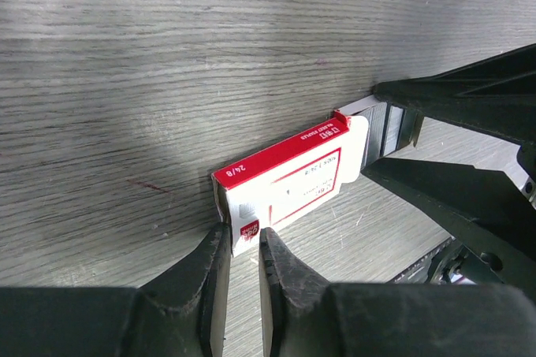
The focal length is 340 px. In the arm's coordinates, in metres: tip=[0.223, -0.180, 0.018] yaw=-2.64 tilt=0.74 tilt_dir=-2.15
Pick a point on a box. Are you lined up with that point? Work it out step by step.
Box: pixel (276, 184)
Where the gripper would land if it went straight down: (241, 232)
Error right in the picture ≈ 0.014 m
Error up in the picture ≈ 0.022 m
Picture right, in the arm's axes = (cos(yaw), sin(yaw)) = (cos(-2.64), sin(-2.64)) = (-0.877, -0.481)
Picture up, in the arm's axes = (-sin(yaw), cos(yaw)) = (0.481, -0.877)
Move = error right × picture right + error up × picture up = 0.014 × (-0.877, -0.481) + 0.022 × (0.481, -0.877) = (-0.002, -0.026) m
New position = tip + move = (0.223, -0.180) + (-0.002, -0.026) = (0.221, -0.206) m
Length of the move = √((-0.002)² + (-0.026)²) = 0.026 m
Lined up (within 0.02 m)? 0.026 ≥ 0.02, so no
